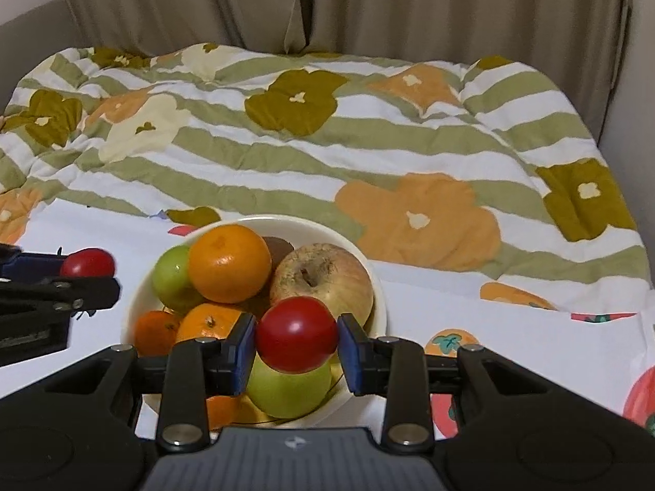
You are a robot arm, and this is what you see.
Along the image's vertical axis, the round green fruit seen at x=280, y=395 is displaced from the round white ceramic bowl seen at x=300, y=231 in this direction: down.
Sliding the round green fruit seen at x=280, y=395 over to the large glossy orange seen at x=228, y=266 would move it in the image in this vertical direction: up.
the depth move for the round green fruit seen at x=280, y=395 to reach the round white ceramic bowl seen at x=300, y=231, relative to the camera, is farther
